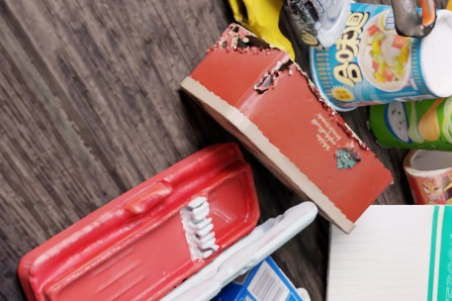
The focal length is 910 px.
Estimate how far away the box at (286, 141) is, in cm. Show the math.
Opposite edges: (209, 48), (374, 200)
Physical span ≈ 17.1 cm
Span in pixels = √((374 - 209)² + (200 - 48)²) = 224 px
Depth = focal length · physical span / span in pixels = 910 · 17.1 / 224 = 69.5 cm
